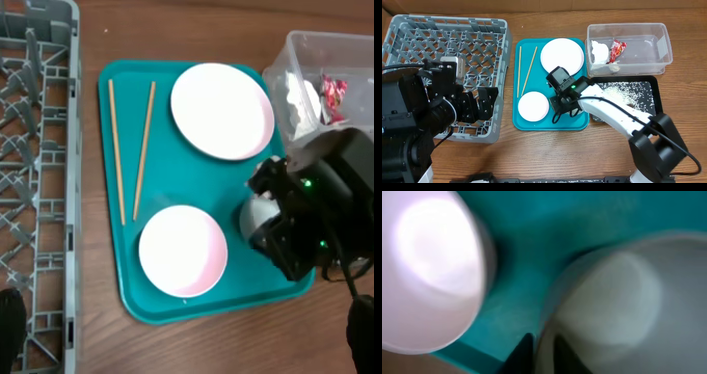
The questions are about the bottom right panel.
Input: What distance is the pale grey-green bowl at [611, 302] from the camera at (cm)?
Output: Around 12.8 centimeters.
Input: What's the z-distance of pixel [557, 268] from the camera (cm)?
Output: Around 13.5 centimeters.
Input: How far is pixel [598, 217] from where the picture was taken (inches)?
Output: Around 4.8 inches.
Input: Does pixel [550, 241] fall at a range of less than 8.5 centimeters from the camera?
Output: No.
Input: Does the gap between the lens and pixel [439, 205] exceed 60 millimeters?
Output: Yes.
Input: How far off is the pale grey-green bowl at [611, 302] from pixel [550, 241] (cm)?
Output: Around 6.8 centimeters.
